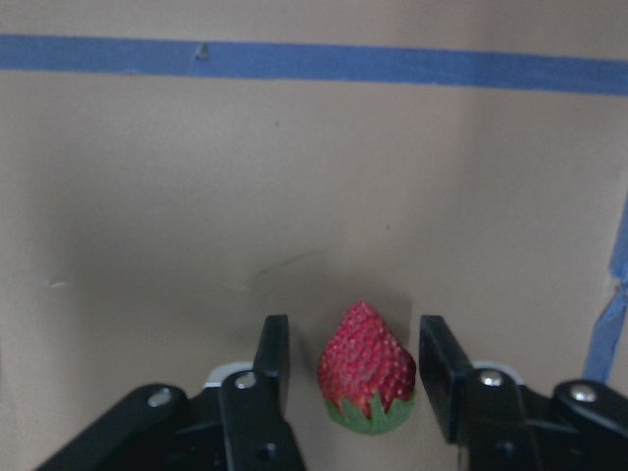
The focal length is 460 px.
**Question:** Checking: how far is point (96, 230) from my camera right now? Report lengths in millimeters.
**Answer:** 148

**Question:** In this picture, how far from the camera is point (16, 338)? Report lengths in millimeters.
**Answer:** 159

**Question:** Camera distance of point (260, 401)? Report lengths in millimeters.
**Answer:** 101

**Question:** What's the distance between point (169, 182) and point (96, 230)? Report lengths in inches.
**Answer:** 1.2

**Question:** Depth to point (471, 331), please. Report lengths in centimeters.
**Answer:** 15.6

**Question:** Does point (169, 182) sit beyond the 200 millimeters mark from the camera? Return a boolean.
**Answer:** false

